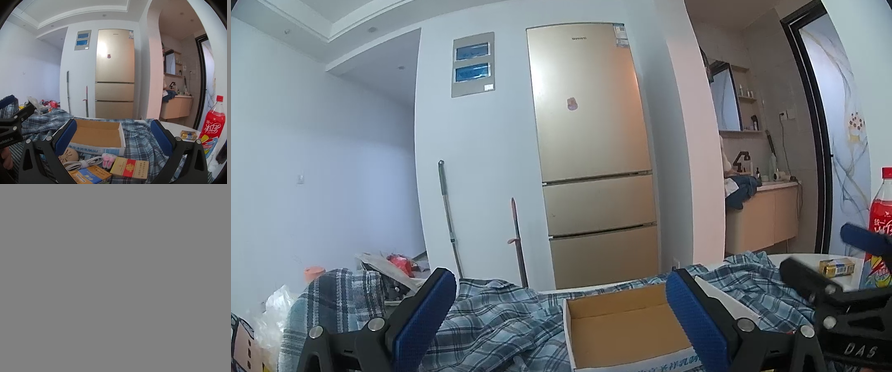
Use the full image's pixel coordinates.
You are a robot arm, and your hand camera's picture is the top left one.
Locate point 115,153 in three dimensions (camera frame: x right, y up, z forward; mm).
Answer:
(7, -175, 216)

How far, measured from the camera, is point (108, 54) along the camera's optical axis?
1079mm

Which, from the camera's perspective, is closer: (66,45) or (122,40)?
(122,40)

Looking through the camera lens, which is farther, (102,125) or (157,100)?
(157,100)

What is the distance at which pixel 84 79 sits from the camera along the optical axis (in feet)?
5.354

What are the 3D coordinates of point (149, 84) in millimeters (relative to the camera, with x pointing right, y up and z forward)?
(543, 146, 1217)

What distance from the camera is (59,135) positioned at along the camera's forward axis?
6.6 centimetres

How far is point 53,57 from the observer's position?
2606mm

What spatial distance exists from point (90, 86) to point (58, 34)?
78.67 inches

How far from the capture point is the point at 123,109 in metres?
1.162

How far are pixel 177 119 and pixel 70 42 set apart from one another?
3.104 m

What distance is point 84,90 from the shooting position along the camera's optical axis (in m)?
1.657

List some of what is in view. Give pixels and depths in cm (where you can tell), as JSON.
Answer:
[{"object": "red drink bottle", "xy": [212, 124]}, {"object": "open cardboard box", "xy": [97, 134], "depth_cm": 34.1}, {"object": "small gold packet", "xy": [188, 135]}, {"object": "small pink plush toy", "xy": [108, 159], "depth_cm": 18.4}, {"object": "blue-and-orange carton", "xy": [90, 175]}, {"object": "red-and-gold carton", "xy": [129, 168], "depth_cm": 15.0}]

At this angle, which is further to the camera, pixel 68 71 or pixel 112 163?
pixel 68 71

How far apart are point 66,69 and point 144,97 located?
1.643 metres

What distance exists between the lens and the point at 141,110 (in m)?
1.512

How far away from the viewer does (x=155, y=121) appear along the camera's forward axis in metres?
0.093

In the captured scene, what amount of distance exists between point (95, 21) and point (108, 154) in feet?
7.497
